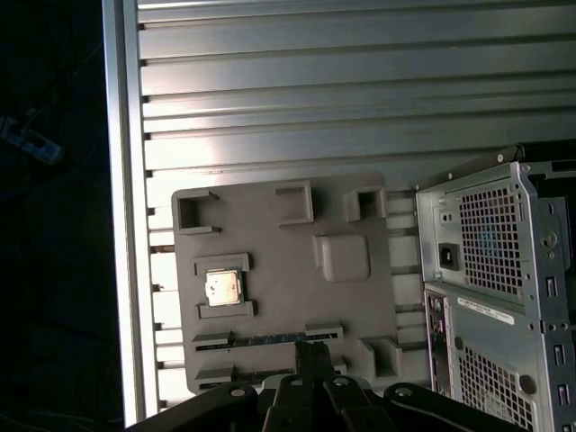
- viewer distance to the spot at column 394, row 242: 15 inches
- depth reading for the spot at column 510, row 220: 9 inches
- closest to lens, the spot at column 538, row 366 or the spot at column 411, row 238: The spot at column 538, row 366
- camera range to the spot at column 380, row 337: 14 inches
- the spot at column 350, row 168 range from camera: 15 inches
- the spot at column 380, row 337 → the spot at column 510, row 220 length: 7 inches
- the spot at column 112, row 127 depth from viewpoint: 15 inches
